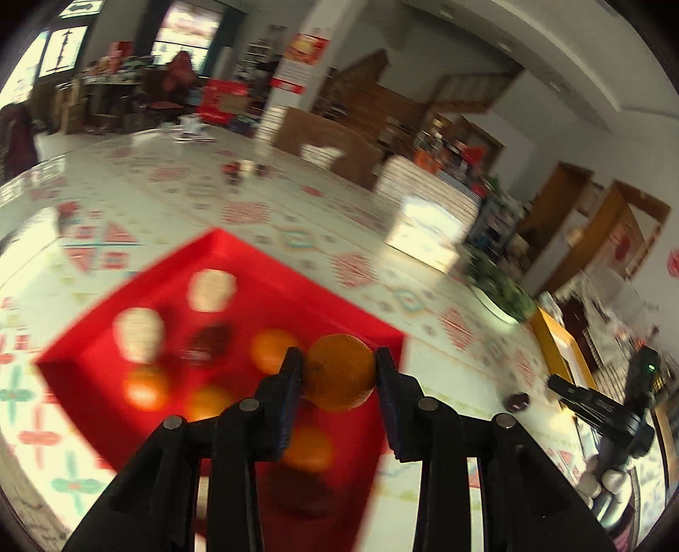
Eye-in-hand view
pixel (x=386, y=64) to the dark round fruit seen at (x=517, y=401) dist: 553.1 centimetres
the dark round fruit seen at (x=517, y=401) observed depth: 27.0 centimetres
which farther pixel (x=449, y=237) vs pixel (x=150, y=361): Pixel (x=449, y=237)
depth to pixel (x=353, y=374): 10.4 centimetres
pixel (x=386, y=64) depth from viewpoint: 357.8 centimetres
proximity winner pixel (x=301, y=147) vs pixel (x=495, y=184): Pixel (x=301, y=147)
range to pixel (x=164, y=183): 33.9 centimetres
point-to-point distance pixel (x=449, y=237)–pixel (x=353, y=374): 46.4 centimetres
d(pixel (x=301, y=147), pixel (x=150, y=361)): 91.3 centimetres
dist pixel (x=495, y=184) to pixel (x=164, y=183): 496.0 centimetres
